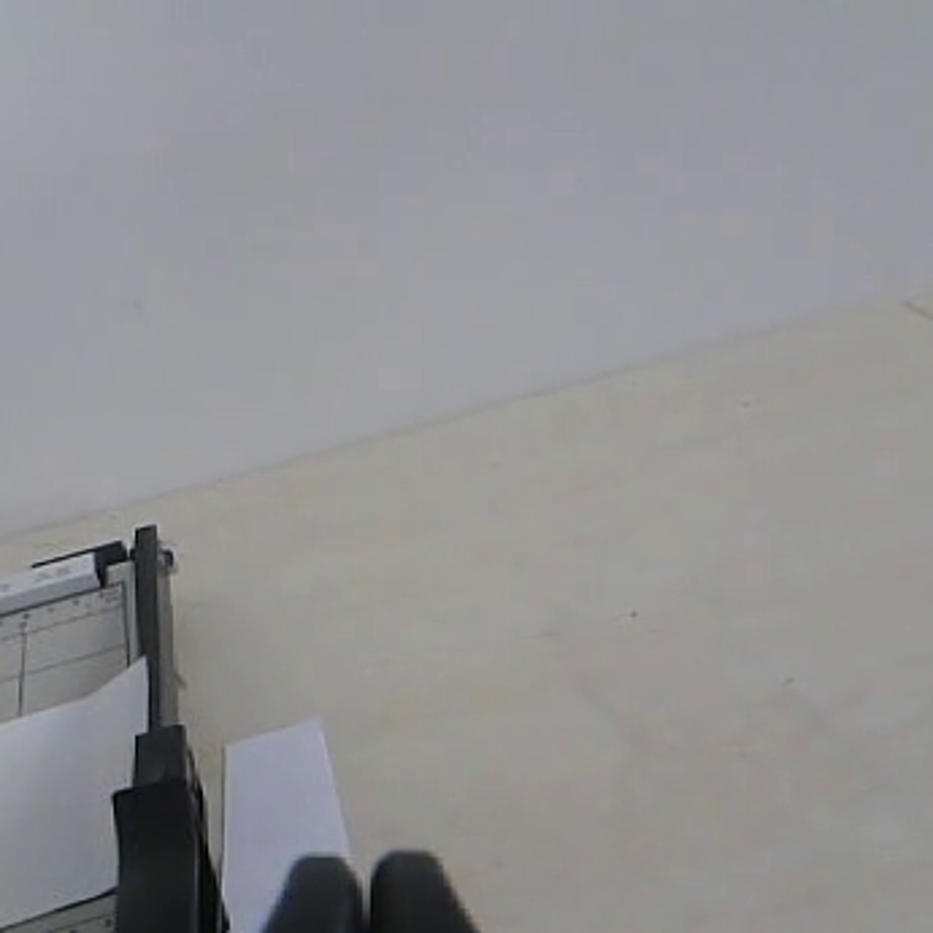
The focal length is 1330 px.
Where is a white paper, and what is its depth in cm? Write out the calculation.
Location: (279, 782)
Opposite edges: (225, 836), (347, 836)
Size in the image = 347 - 225 = 122 px
Actual size ≈ 4.2 cm
Distance from the camera = focal length · actual size / size in the image = 1330 · 4.2 / 122 = 45.8 cm
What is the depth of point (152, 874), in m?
0.319
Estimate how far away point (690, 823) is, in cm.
40.3
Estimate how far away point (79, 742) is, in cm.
44.0
